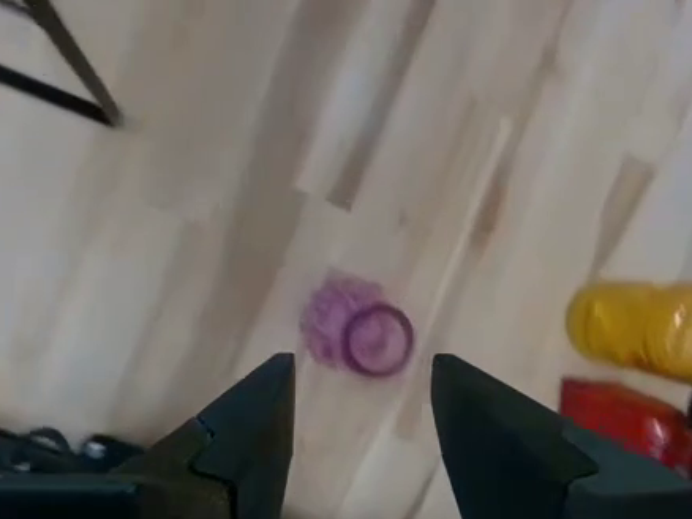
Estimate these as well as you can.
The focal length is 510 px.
Operator: I want to know the distance between the gripper fingertips and the small pink vase at (x=354, y=328). In centimeters, please. Leave out the unit.
Robot: 25.4
